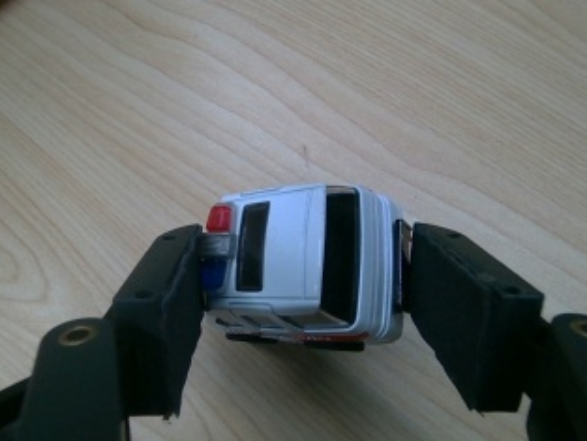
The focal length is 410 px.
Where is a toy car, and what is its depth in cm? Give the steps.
Pixel: (302, 243)
Opposite edges: (298, 342), (305, 186)
Apparent size = sqrt((305 - 298)^2 + (342 - 186)^2) = 156 px
Real size ≈ 3.5 cm
Distance = focal length * real size / apparent size = 410 * 3.5 / 156 = 9.2 cm
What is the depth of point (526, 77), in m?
0.174
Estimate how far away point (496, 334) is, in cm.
6.8
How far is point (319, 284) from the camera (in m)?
0.081
